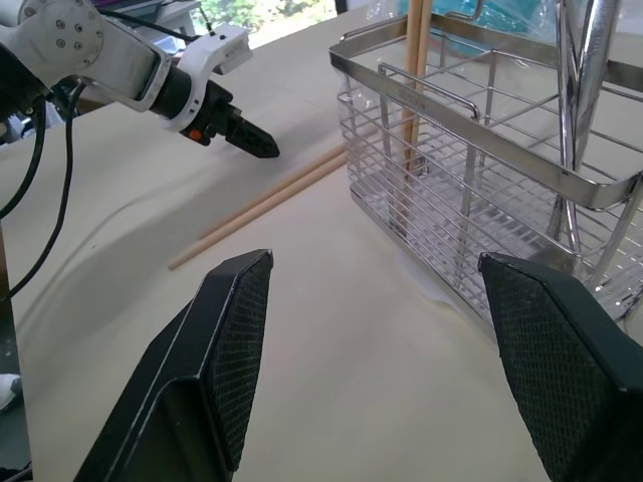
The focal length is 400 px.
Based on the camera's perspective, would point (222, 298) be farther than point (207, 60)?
No

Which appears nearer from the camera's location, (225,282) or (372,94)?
(225,282)

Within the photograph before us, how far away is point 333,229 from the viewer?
342 mm

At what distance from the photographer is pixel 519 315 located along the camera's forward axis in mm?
81

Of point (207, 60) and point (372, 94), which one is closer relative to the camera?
point (372, 94)

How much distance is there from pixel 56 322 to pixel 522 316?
1.143ft

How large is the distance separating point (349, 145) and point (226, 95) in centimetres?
14.7

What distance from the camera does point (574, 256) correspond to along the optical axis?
178 millimetres

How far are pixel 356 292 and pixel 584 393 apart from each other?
22.7 cm

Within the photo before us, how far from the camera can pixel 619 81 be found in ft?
0.620

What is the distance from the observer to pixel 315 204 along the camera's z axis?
37.1 cm

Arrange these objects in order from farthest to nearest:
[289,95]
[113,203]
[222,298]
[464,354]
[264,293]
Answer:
[289,95], [113,203], [464,354], [264,293], [222,298]

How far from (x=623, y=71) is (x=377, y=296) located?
183mm

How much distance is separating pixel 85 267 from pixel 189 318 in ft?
1.142

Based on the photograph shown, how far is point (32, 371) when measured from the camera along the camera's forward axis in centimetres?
28.6

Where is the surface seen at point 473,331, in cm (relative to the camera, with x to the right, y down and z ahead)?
(9.8, 5.7, 24.9)

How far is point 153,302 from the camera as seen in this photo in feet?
1.030

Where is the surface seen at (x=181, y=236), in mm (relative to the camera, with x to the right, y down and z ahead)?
(-126, -4, 369)

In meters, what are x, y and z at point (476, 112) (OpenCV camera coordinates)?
(0.071, -0.057, 0.176)

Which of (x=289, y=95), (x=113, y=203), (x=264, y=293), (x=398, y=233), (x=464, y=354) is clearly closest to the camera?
(x=264, y=293)

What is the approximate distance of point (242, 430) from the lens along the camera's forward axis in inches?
2.89

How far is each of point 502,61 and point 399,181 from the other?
9.7cm

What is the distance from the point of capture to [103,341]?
0.963 ft
